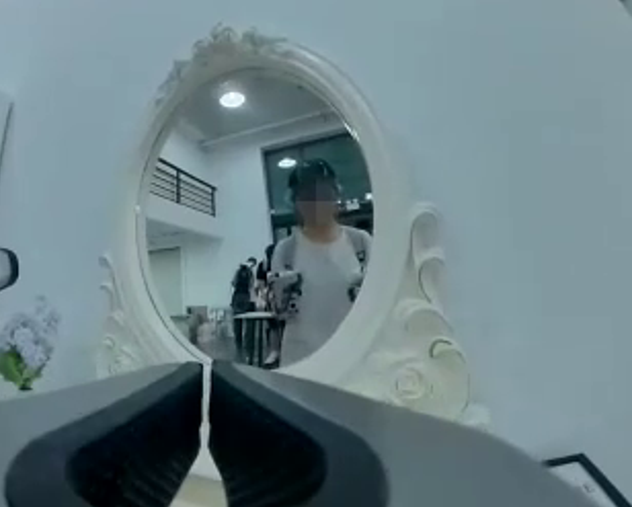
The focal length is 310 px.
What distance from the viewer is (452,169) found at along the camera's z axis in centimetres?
44.8

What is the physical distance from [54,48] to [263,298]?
1.188 metres

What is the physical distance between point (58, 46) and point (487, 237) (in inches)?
53.73

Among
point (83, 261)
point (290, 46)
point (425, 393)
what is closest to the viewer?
point (425, 393)

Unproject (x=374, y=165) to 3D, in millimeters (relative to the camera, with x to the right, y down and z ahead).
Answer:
(92, -131, 474)

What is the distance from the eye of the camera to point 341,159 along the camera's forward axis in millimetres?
507

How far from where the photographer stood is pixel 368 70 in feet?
1.560

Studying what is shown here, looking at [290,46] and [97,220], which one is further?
[97,220]

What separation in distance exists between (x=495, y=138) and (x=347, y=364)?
39.0 centimetres

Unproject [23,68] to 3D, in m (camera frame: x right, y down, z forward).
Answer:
(-1.150, -0.756, 0.751)

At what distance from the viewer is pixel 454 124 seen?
1.491ft

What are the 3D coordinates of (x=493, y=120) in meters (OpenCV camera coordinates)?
(0.282, -0.191, 0.451)

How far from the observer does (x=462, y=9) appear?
470 mm

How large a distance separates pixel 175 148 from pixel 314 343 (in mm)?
467

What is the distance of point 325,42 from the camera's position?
49.2cm

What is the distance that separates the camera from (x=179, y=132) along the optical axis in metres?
0.573

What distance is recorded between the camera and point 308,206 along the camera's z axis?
0.520m

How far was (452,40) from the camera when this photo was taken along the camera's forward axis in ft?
1.536

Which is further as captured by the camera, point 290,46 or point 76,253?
point 76,253

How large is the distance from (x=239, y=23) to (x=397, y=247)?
0.540m

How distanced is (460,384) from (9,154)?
54.60 inches

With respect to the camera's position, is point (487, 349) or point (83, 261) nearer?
point (487, 349)

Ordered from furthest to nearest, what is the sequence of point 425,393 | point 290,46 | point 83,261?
point 83,261, point 290,46, point 425,393
